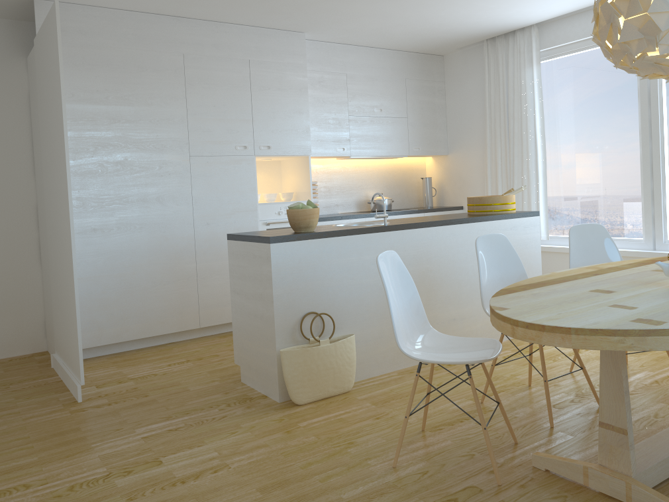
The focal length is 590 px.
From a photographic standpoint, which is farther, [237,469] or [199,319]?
[199,319]

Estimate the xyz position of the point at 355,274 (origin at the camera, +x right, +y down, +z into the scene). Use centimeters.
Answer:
(13, 15, 366)

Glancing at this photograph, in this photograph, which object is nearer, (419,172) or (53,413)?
(53,413)

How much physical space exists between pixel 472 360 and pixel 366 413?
97 cm

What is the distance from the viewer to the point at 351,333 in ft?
12.0

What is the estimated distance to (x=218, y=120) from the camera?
196 inches

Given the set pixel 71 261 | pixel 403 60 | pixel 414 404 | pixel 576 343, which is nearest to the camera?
pixel 576 343

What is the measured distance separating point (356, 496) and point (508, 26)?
4784 millimetres

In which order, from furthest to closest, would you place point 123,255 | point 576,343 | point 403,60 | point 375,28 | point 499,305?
1. point 403,60
2. point 375,28
3. point 123,255
4. point 499,305
5. point 576,343

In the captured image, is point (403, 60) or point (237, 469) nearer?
point (237, 469)

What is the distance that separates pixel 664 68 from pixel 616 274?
0.94m

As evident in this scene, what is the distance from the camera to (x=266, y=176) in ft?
19.4

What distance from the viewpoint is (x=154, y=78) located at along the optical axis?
4.67 meters

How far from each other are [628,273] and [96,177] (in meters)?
3.69

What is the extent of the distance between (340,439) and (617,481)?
121 cm

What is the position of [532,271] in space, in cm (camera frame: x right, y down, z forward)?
(156, 16, 462)

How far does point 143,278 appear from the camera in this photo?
4718mm

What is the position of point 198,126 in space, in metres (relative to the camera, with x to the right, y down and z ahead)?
(-1.15, -1.05, 4.90)

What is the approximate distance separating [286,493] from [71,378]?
78.3 inches

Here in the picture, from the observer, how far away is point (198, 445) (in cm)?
289

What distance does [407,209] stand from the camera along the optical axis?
6665 millimetres

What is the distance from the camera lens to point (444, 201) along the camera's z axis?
6937 mm

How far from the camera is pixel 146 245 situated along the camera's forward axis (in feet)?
15.5
